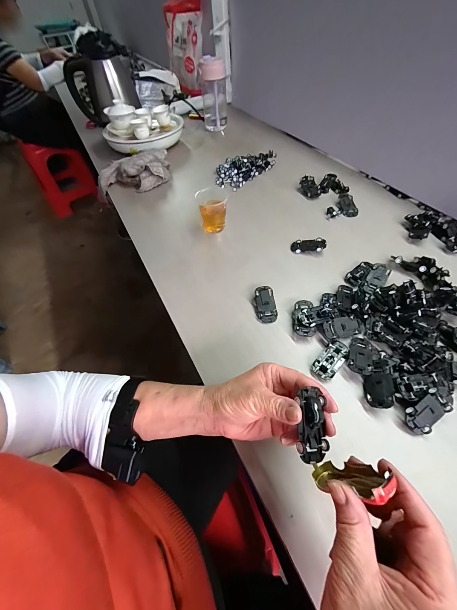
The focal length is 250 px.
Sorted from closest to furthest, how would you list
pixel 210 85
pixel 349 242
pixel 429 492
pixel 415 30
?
pixel 429 492
pixel 349 242
pixel 210 85
pixel 415 30

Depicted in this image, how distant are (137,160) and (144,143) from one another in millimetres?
119

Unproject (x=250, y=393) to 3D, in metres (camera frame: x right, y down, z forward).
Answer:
(0.023, 0.089, 0.257)

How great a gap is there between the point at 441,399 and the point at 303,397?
0.657ft

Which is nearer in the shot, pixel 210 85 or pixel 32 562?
pixel 32 562

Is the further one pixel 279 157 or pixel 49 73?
pixel 49 73

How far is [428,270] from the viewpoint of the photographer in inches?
17.21

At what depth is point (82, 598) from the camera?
0.519ft

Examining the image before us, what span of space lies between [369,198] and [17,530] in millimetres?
753

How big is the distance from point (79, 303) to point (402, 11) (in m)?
2.00

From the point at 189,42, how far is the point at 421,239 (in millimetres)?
1309

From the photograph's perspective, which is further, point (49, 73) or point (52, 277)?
point (52, 277)

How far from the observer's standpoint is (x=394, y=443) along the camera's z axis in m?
0.31

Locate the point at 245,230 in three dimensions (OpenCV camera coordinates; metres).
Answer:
(0.037, -0.164, 0.557)

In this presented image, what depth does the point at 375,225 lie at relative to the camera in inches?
21.29

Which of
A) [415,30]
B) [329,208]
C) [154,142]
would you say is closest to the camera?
[329,208]

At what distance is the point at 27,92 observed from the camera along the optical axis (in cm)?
126.9

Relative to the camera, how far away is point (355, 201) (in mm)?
589

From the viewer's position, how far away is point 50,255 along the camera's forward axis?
1.57 metres

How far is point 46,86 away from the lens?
1.20 metres

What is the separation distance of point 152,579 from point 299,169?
0.81 metres

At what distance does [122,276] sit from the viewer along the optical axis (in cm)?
160.3

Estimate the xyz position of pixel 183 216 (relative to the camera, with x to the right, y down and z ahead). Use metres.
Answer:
(-0.106, -0.205, 0.593)
